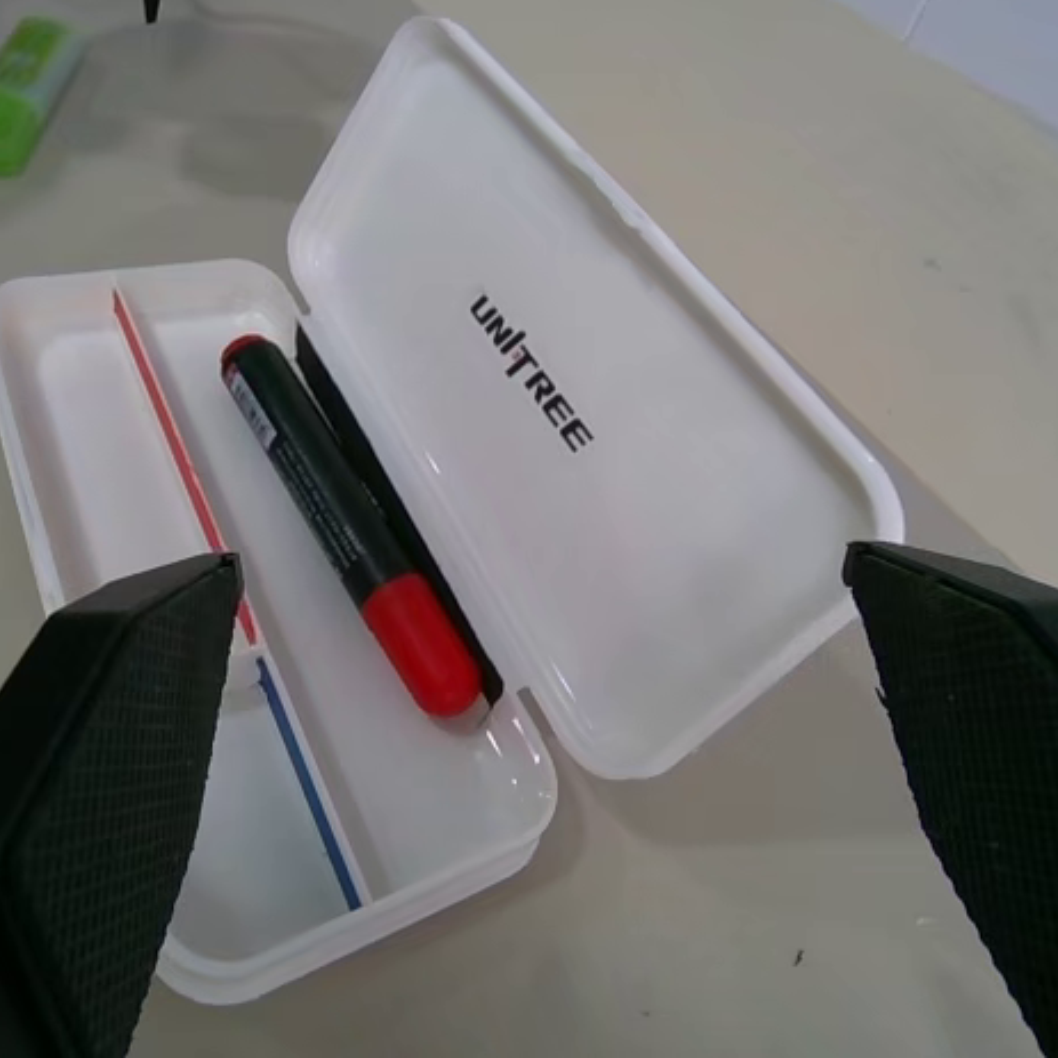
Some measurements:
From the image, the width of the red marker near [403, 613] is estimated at 0.6 inches.
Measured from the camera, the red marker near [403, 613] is 8.0 inches away.
